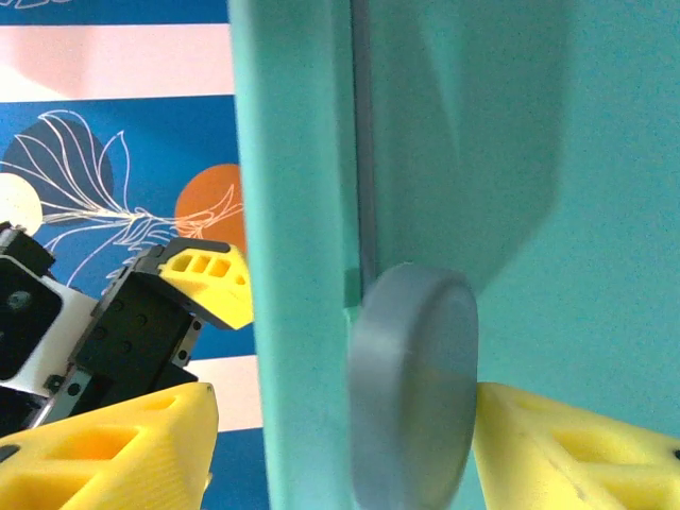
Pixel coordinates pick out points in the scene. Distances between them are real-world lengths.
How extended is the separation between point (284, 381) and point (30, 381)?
15.6 centimetres

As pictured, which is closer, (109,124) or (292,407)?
(292,407)

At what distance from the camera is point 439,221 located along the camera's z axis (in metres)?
0.099

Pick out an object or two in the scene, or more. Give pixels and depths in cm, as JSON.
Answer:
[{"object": "grey round disc", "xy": [415, 392], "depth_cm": 7.3}]

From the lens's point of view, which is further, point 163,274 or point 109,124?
point 109,124

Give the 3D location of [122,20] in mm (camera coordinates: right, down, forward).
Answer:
(-320, -349, 615)

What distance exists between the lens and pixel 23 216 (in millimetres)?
630

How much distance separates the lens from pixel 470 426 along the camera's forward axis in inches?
3.47

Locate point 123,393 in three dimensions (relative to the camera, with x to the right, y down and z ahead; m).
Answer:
(-0.112, 0.072, 0.216)

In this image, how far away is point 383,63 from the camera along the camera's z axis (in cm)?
9.0

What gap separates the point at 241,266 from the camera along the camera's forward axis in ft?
0.683

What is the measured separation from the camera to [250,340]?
658 mm

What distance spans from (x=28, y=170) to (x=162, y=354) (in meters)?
0.568

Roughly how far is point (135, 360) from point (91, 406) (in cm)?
2.9

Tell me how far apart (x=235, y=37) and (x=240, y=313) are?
6.18 inches

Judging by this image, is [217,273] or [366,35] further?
[217,273]

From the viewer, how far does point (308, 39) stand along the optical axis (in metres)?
0.087

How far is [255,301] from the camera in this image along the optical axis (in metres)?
0.100
